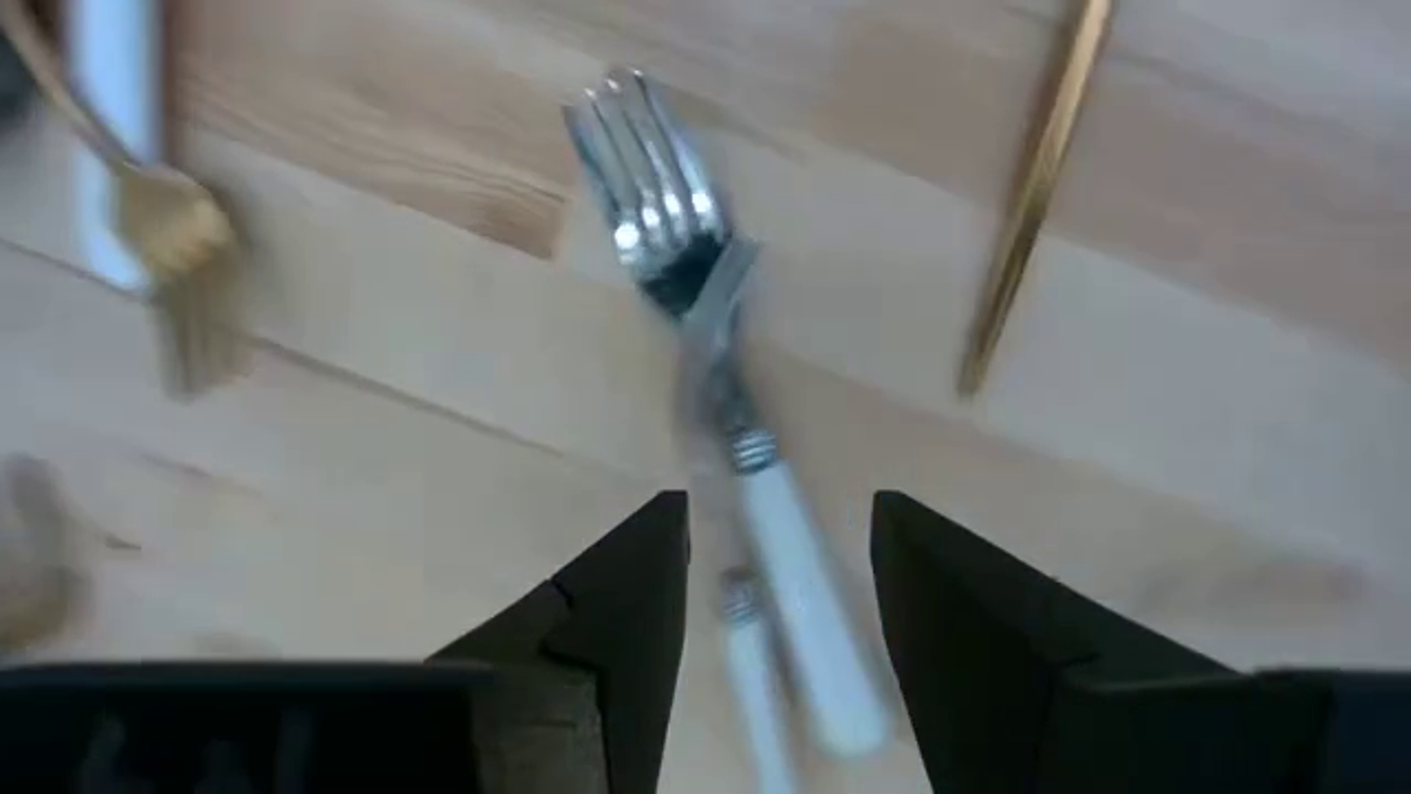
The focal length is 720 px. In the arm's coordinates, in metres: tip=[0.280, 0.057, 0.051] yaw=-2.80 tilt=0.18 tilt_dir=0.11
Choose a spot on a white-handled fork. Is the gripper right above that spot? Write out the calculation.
White-handled fork: at (799, 570)
Spot straight below the gripper: (809, 404)
Gap right in the picture ≈ 0.000 m
Gap up in the picture ≈ -0.042 m
Picture right, in the arm's axes = (cos(yaw), sin(yaw)) = (cos(-2.80), sin(-2.80)) = (-0.942, -0.335)
Picture up, in the arm's axes = (-sin(yaw), cos(yaw)) = (0.335, -0.942)
Move = gap right * picture right + gap up * picture up = 0.000 * (-0.942, -0.335) + (-0.042) * (0.335, -0.942) = (-0.014, 0.040) m
New position = tip + move = (0.280, 0.057) + (-0.014, 0.040) = (0.266, 0.097) m
Length of the move = sqrt((-0.014)^2 + 0.040^2) = 0.042 m
Lined up (within 0.02 m)? 0.042 >= 0.02, so no
